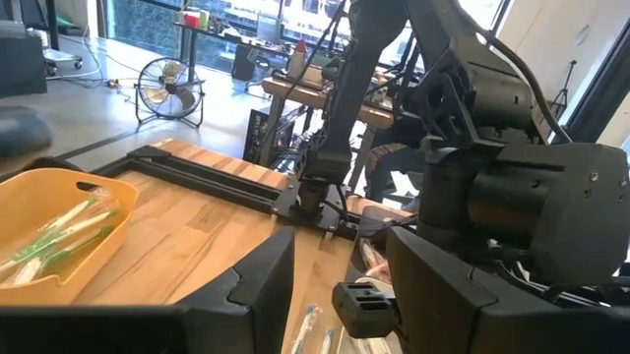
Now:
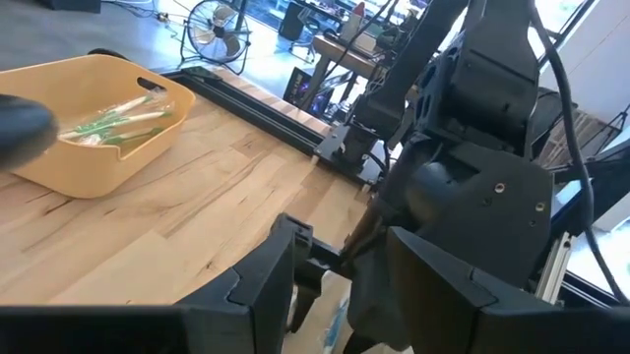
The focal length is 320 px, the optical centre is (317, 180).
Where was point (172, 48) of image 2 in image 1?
[127, 112]
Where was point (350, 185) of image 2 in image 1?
[313, 235]
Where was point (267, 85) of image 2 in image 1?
[229, 129]
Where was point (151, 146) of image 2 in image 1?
[97, 255]
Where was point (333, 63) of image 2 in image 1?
[287, 99]
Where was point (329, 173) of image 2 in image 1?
[290, 228]
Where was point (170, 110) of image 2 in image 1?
[116, 208]
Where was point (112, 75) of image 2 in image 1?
[49, 186]
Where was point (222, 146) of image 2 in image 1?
[178, 227]
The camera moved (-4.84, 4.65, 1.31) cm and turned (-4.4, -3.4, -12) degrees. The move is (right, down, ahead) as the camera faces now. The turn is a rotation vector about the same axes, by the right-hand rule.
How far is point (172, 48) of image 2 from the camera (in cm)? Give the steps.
In image 1: (127, 112)
Lens distortion: small
Without the rotation = (127, 112) rotated by (4.4, 3.4, 12) degrees = (168, 52)
Shift in x = 168 - 172 = -4 px, too small to triangulate
Depth by eye ~ 294.9 cm
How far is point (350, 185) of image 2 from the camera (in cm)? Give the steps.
In image 1: (313, 235)
Lens distortion: small
Without the rotation = (313, 235) rotated by (4.4, 3.4, 12) degrees = (323, 210)
Shift in x = 323 - 350 = -27 px
Pixels from centre = 323 - 317 = 6 px
Depth = (focal length * move right - pixels from centre * move ahead) / shift = (320 * (-4.84) - 6 * 1.31) / (-27) = (-1548.8 - 7.86) / (-27) = -1556.66 / (-27) = 57.7 cm
